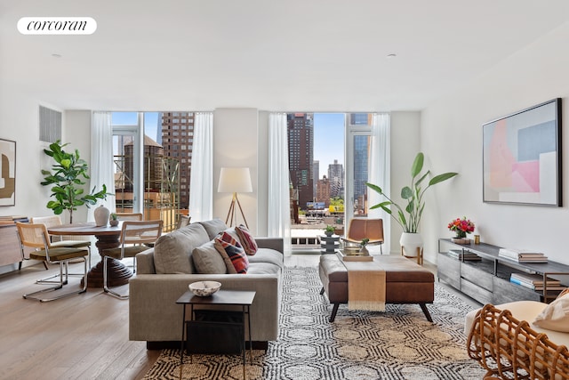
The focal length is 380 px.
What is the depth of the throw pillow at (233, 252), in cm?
314.3
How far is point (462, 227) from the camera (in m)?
4.594
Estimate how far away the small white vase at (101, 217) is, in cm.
461.7
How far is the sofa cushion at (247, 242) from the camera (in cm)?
420.7
